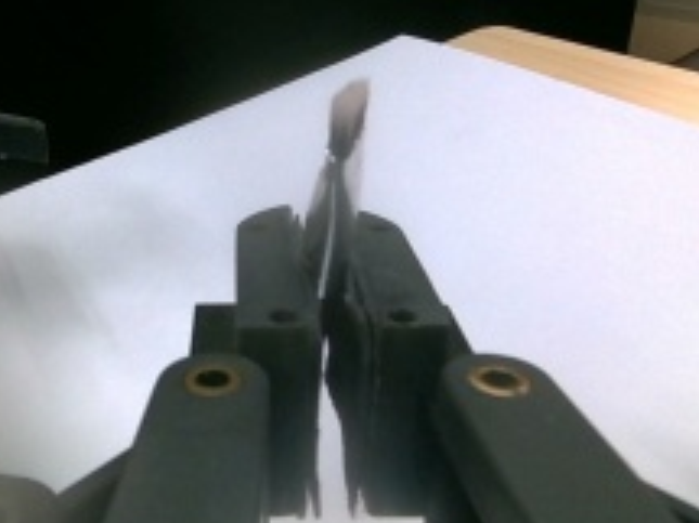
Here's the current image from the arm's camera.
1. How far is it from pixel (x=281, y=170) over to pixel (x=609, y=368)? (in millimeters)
Around 267 millimeters, point to point.
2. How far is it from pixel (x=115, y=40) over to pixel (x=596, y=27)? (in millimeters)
Around 867 millimeters, point to point.
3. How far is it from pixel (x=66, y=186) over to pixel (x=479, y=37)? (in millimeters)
Around 417 millimeters, point to point.
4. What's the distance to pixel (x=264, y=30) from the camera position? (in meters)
Approximately 1.18 meters.
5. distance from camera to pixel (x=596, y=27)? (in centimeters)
It's 134 centimeters away.
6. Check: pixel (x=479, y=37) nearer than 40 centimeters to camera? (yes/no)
No
